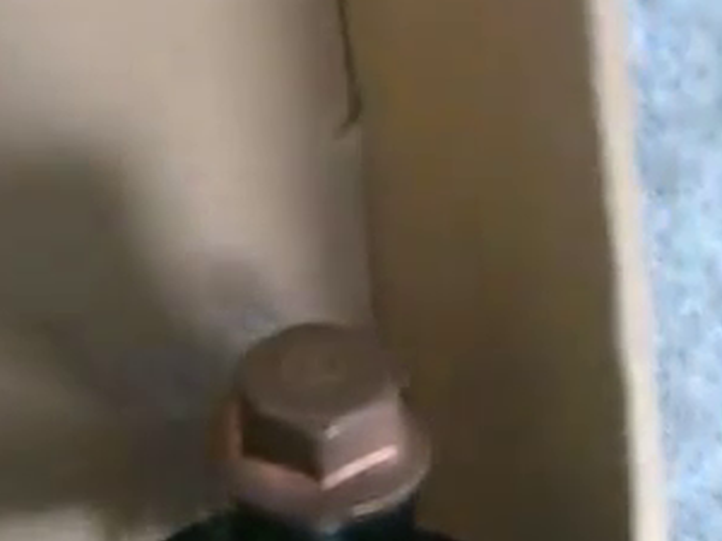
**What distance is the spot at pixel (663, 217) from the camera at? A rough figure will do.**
I'd say 182 millimetres.

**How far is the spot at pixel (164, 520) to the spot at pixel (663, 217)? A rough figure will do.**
Looks like 96 millimetres.

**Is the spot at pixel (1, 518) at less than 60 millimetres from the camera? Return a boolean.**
false

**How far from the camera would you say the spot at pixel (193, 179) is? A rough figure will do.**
148 millimetres from the camera.

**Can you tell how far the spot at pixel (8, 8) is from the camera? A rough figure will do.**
Maybe 139 millimetres.

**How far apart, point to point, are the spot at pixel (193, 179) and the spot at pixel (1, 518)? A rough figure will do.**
About 50 millimetres.

